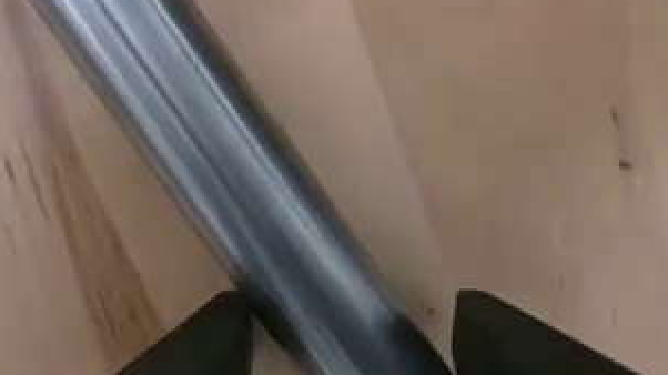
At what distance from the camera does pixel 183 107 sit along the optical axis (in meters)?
0.089

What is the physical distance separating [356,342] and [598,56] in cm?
5.8

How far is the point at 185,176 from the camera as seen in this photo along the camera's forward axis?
3.59 inches

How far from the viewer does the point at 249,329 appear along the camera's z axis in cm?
10.0

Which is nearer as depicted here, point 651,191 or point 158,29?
point 158,29

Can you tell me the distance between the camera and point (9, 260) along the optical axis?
0.098m

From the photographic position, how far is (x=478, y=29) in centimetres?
10.9

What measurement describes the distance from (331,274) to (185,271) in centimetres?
2.3

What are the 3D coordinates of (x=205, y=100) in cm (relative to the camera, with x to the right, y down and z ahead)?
(-1.6, -1.1, 9.0)

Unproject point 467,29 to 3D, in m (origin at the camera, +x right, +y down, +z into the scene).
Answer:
(0.020, -0.023, 0.108)

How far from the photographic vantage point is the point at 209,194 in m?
0.091

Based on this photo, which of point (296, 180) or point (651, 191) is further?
point (651, 191)

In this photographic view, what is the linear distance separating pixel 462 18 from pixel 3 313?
7.9 centimetres

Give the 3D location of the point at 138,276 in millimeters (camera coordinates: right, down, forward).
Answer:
(-28, 13, 102)

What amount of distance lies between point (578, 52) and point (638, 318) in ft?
0.142

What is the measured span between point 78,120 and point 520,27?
0.217 feet

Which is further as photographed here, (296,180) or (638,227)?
(638,227)

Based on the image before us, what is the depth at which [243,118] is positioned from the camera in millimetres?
91

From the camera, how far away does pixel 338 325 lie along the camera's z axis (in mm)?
95

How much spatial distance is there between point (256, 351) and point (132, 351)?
0.71 inches

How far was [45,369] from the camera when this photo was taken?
0.100m
